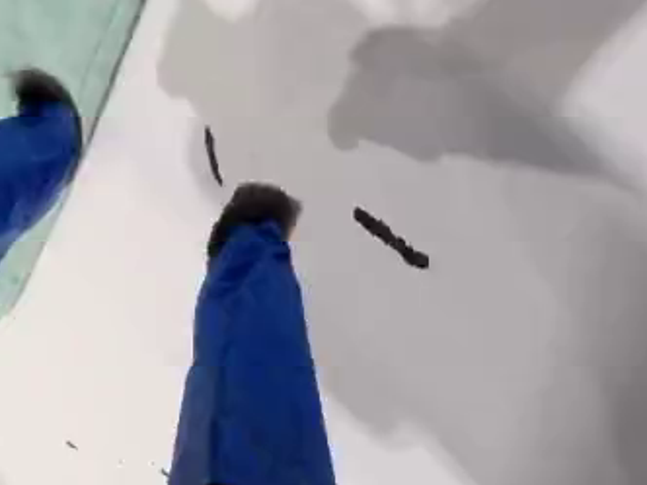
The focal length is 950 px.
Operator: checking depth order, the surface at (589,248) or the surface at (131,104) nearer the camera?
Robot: The surface at (589,248)
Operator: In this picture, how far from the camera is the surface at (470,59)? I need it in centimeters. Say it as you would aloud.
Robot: Eighteen centimetres
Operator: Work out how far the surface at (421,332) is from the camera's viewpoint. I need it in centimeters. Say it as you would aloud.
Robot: Twenty centimetres
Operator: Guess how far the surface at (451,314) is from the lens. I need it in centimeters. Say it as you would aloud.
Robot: Twenty centimetres
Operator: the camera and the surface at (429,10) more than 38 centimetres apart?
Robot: No
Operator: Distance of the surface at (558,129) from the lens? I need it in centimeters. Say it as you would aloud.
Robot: Seventeen centimetres
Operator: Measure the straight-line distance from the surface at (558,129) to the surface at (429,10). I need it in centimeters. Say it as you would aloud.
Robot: Three centimetres
